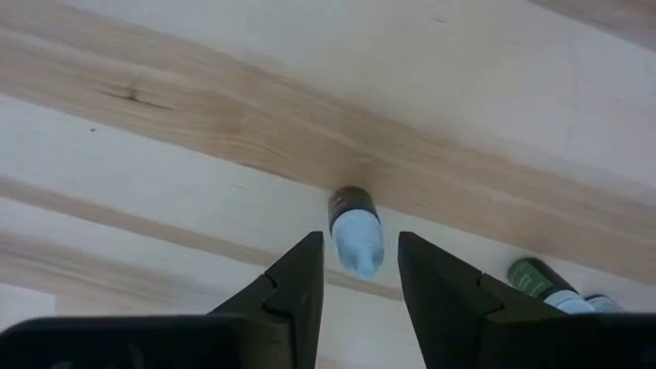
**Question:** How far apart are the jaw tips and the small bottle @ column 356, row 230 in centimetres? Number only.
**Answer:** 0.9

